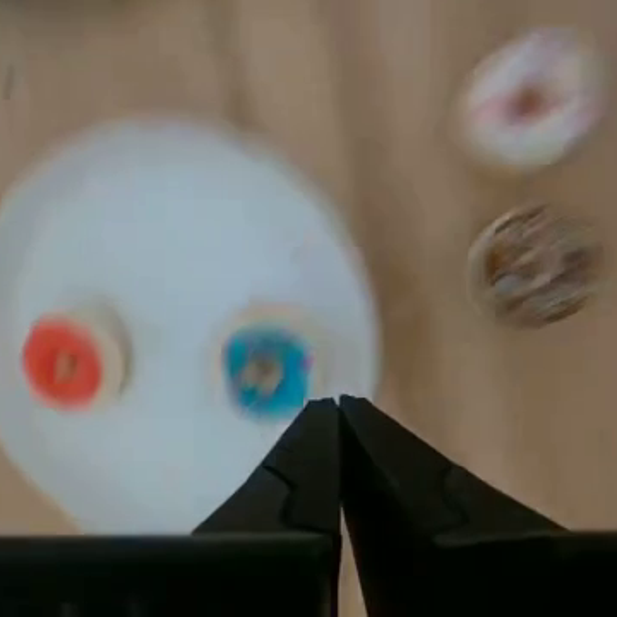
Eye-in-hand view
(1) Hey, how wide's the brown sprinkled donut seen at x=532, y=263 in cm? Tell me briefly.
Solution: Around 5.1 cm, I'd say.
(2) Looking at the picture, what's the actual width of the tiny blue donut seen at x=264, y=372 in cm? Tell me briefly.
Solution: The tiny blue donut seen at x=264, y=372: about 4.0 cm.
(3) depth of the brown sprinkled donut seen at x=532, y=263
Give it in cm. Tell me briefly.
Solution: About 23.2 cm.
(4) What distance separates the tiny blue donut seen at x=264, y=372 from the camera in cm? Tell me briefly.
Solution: That's 25.3 cm.
